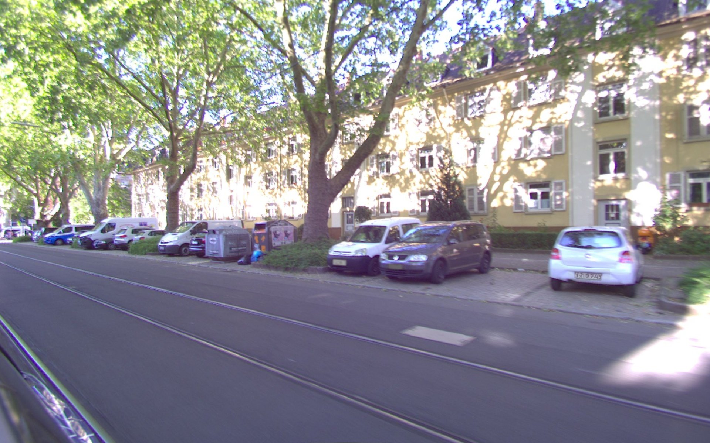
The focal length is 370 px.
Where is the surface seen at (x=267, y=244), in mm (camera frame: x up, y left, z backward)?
(-998, 3425, -15476)

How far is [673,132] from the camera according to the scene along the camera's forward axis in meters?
16.6

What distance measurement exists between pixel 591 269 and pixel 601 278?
0.25 m

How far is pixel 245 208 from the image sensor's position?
1519 inches

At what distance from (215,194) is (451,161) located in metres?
31.0

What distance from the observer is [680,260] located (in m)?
12.7

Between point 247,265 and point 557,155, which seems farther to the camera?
point 557,155

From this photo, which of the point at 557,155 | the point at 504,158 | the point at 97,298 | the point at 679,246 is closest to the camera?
the point at 97,298

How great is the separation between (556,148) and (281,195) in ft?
75.8

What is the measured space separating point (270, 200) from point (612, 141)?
27126 millimetres

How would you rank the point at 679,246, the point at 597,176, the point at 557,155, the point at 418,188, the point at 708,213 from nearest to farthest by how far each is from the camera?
the point at 679,246, the point at 708,213, the point at 597,176, the point at 557,155, the point at 418,188

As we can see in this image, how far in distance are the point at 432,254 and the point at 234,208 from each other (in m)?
33.5

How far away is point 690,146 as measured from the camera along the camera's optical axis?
53.1ft

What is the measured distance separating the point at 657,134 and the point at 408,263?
1537cm

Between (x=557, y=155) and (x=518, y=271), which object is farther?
(x=557, y=155)

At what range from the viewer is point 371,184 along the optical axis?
1089 inches

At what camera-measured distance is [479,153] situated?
2707 cm

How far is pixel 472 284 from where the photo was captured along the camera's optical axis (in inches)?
372

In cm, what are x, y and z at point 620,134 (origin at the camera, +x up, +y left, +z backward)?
(399, -1302, -1772)

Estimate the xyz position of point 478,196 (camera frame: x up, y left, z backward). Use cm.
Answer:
(140, -781, -2232)

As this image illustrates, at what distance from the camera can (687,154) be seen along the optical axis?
1630 cm

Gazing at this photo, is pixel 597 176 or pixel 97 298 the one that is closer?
pixel 97 298

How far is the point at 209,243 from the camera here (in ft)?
55.0
